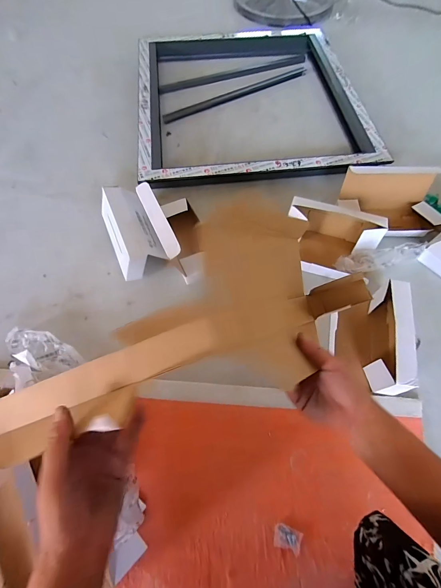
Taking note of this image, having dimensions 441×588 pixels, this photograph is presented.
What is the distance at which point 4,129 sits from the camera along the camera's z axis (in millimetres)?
964

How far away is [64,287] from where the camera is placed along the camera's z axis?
2.295 ft

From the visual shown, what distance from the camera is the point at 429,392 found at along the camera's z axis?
0.619 metres

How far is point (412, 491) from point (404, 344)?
308mm

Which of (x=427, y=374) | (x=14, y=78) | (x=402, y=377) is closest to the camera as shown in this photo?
(x=402, y=377)

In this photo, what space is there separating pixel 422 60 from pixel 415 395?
1.307 meters

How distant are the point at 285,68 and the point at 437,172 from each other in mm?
762

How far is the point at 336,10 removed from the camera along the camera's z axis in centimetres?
132.8

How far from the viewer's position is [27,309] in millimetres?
663

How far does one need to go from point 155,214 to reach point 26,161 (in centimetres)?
58.0

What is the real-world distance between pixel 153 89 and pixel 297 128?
1.611ft

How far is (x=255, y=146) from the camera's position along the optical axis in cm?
95.4

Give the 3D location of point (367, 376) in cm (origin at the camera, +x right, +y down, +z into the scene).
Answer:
(30.3, 16.9, 60.9)

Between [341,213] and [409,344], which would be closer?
[409,344]

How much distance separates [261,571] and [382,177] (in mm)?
843

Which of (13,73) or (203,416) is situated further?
(13,73)

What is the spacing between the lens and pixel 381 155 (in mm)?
847

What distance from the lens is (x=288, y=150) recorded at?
94.4 cm

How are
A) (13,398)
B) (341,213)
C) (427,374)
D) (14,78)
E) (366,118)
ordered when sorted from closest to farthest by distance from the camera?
(13,398) < (427,374) < (341,213) < (366,118) < (14,78)

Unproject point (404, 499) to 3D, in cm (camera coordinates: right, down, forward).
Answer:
(19.2, 21.5, 30.9)

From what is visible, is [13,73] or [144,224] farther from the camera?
[13,73]

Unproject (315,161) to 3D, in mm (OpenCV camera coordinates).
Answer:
(266, -371, 829)

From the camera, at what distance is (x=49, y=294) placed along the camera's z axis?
2.246 ft
